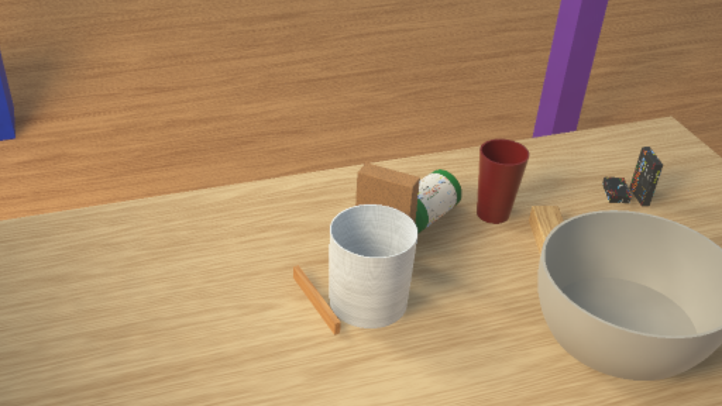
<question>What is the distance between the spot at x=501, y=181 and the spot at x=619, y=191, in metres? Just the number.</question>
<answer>0.24</answer>
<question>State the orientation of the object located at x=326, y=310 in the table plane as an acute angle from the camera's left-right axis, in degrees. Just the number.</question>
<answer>61</answer>
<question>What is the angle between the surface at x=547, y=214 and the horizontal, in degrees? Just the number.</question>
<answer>0</answer>
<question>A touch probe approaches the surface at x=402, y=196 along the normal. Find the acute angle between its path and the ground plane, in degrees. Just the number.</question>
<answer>0</answer>
